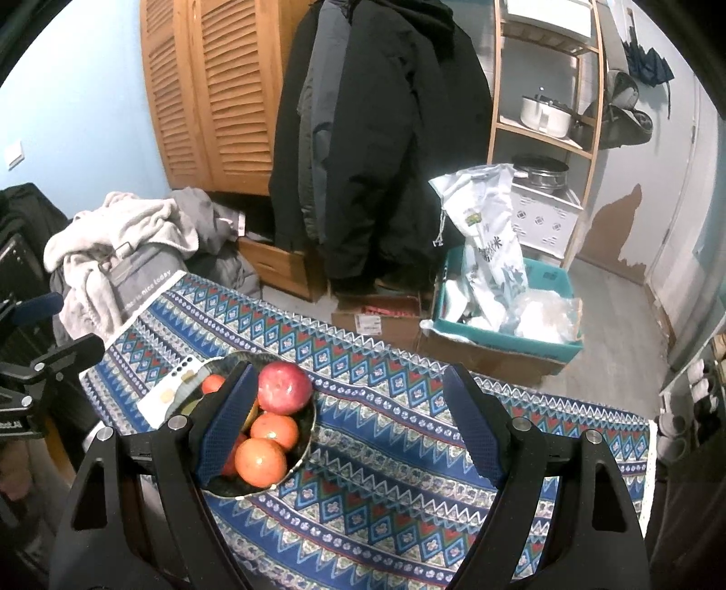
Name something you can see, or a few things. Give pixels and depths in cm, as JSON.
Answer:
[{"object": "red apple", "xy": [285, 388], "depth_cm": 32.9}]

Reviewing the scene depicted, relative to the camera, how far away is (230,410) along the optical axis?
0.258 ft

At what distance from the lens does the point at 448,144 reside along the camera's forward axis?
509mm

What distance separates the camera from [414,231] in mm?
641

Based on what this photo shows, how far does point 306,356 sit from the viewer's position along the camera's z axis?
0.466 meters

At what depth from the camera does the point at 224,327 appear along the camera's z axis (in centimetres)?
51.9

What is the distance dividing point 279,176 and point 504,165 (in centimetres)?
53.6

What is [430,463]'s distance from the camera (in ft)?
1.064

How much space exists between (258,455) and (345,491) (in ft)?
0.399

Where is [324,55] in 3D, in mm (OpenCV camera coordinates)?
(-58, -509, 435)

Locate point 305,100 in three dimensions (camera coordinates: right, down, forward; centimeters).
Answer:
(-9.9, -41.9, 50.1)

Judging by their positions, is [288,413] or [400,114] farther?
[400,114]

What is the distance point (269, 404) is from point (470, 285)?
0.465m

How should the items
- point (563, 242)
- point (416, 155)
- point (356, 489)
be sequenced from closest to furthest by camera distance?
point (356, 489)
point (416, 155)
point (563, 242)

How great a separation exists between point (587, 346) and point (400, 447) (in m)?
1.025

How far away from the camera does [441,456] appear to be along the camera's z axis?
1.084 ft

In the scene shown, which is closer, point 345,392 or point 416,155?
point 345,392

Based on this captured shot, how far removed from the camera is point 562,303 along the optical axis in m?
0.454
